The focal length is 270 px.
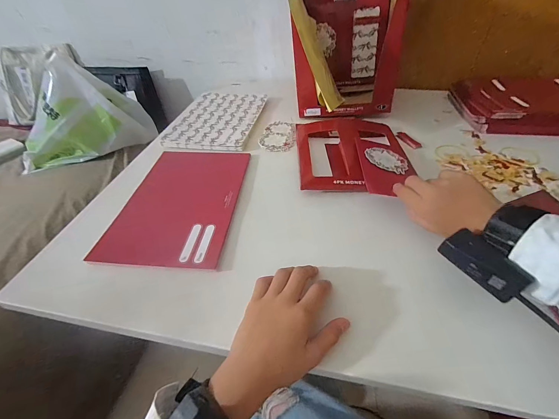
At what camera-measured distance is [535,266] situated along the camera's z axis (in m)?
0.232

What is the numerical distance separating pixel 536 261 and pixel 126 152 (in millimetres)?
862

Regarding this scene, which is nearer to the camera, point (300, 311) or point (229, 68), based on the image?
point (300, 311)

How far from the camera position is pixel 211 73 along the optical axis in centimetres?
82.9

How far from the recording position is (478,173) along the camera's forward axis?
0.452 meters

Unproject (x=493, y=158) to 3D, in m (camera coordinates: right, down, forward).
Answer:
(0.390, -0.094, 0.484)

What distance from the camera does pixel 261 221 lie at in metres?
0.379

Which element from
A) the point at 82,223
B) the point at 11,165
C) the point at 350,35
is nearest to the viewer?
the point at 82,223

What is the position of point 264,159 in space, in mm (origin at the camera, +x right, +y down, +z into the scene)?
(-28, -94, 499)

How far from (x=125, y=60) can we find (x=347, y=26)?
2.313 ft

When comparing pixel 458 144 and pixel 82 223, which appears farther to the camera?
pixel 458 144

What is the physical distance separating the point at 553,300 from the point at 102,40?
1.176m

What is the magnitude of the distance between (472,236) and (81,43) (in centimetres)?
117.0

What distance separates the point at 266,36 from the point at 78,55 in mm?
622

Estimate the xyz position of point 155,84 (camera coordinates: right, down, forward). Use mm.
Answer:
(-407, -410, 871)

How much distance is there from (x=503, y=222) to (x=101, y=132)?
831 millimetres

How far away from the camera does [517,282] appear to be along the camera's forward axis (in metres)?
0.236

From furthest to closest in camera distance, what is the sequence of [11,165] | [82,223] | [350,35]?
[11,165], [350,35], [82,223]

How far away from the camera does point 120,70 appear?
31.47 inches

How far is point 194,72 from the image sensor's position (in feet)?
2.756

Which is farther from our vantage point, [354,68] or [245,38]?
[245,38]

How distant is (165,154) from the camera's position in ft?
1.694

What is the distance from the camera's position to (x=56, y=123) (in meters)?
0.645
